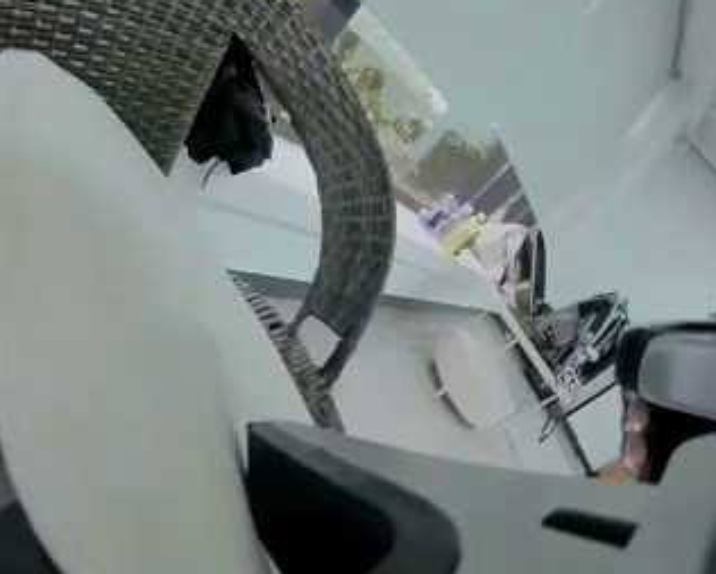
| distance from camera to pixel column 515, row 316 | 142 centimeters |
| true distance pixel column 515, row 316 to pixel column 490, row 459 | 72 centimeters |
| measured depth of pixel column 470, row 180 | 204 centimeters |
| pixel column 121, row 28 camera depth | 19 centimeters |
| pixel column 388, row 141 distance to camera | 150 centimeters |
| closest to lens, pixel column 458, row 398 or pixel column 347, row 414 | pixel column 347, row 414 |
